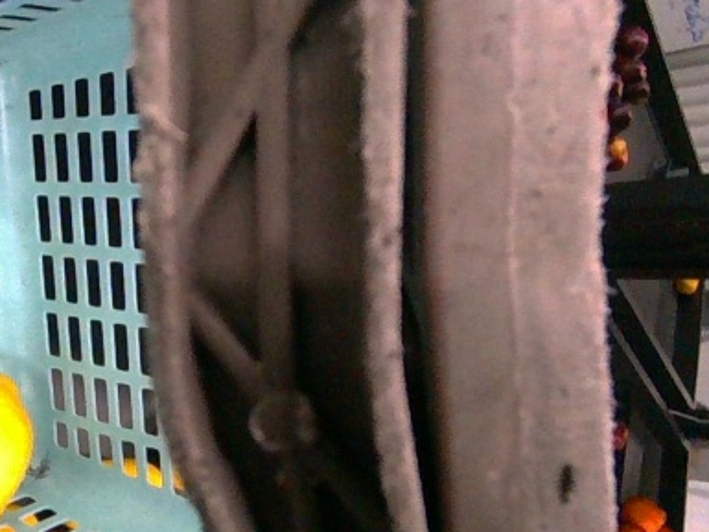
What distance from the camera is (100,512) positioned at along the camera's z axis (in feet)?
1.07

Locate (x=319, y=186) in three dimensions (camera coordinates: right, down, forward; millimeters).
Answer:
(-4, -9, 81)

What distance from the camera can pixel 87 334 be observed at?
0.31m

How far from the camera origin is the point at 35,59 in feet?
0.99

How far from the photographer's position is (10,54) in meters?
0.30

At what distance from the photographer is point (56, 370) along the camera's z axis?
1.076ft

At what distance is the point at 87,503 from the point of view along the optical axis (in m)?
0.33

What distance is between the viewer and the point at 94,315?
31.1 centimetres

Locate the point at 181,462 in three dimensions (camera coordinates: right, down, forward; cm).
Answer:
(-2.0, 2.2, 8.0)

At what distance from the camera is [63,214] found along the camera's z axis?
0.31 m

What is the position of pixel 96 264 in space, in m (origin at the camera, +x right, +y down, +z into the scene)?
(-0.113, -0.001, 0.312)

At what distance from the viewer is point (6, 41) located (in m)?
0.29
